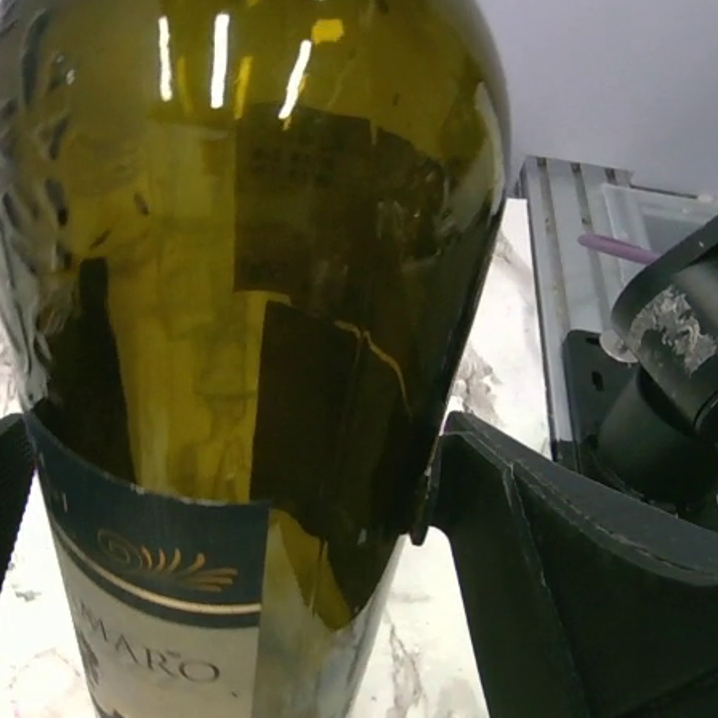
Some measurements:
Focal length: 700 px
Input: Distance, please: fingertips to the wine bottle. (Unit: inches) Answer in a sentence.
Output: The straight-line distance between the gripper tips and the wine bottle is 3.3 inches.
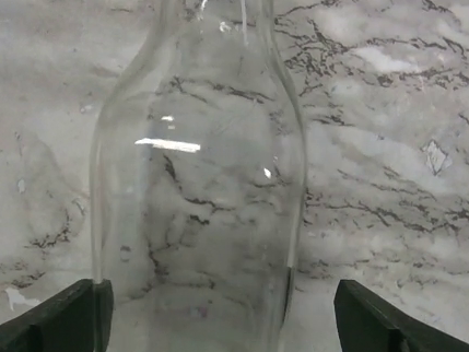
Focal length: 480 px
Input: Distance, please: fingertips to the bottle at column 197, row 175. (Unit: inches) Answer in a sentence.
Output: The straight-line distance between the gripper tips and the bottle is 1.6 inches.
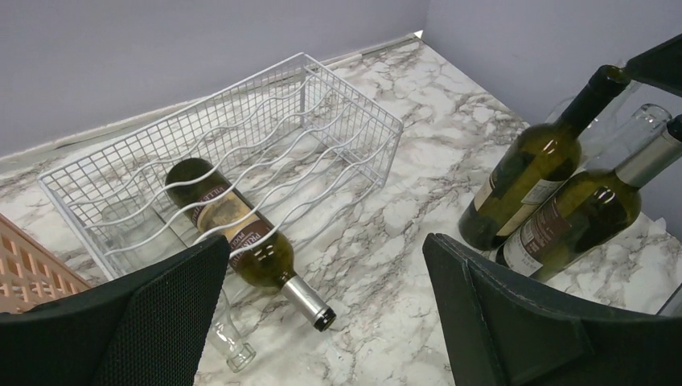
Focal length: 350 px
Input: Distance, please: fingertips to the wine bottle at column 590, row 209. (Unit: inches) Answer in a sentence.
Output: The straight-line distance between the gripper tips and the wine bottle at column 590, row 209 is 13.5 inches.
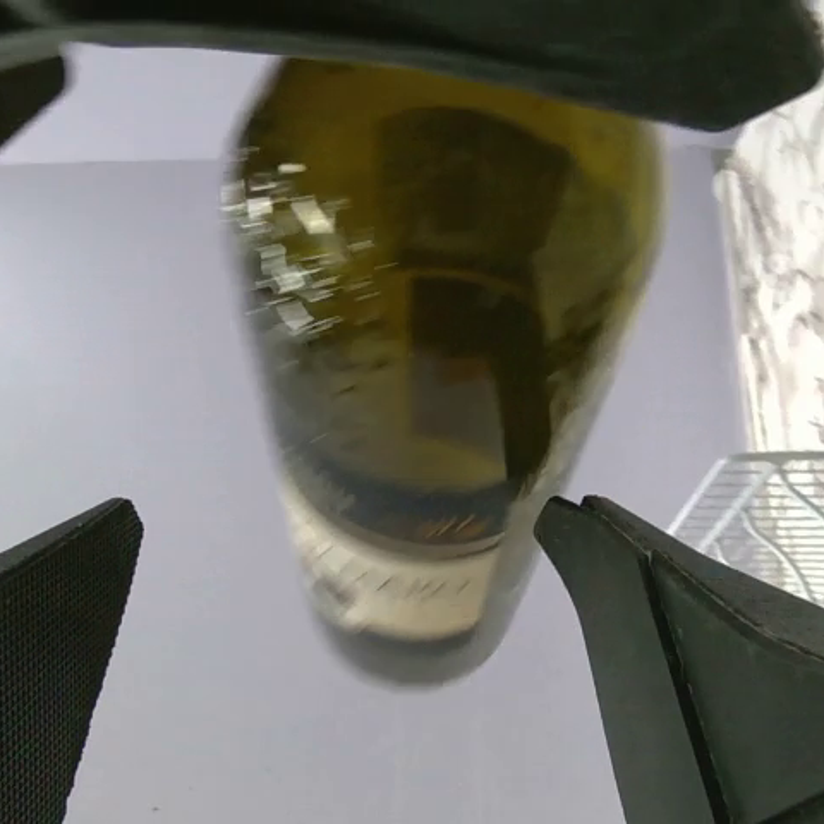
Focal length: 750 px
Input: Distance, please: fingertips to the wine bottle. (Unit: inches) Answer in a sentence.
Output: The straight-line distance between the gripper tips and the wine bottle is 2.7 inches.
